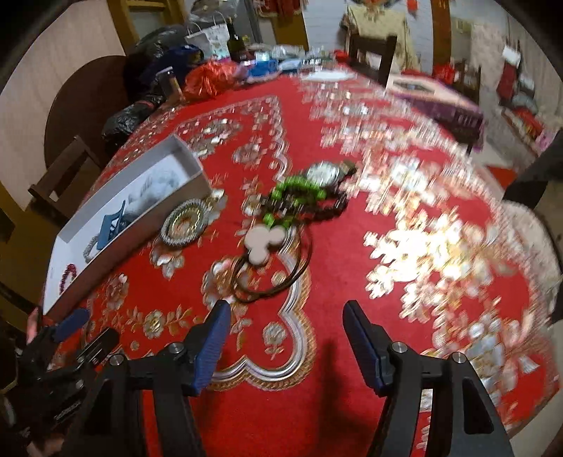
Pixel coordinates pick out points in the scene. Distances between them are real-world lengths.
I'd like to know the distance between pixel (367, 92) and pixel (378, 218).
41.8cm

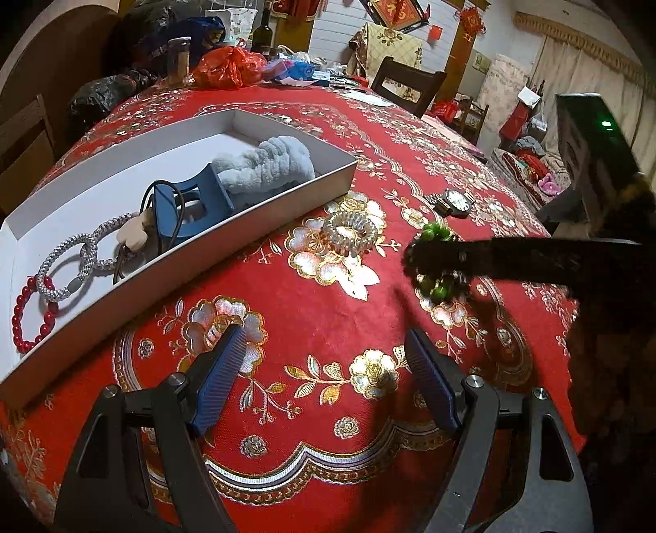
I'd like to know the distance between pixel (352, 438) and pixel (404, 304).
9.0cm

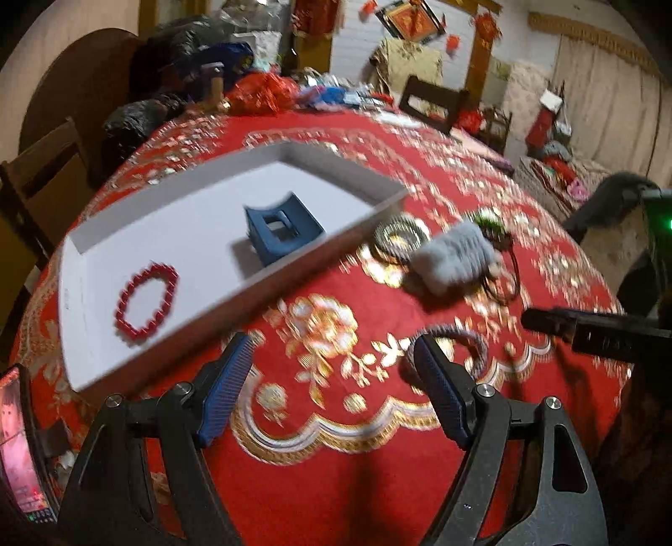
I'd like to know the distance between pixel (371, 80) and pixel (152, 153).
280.5cm

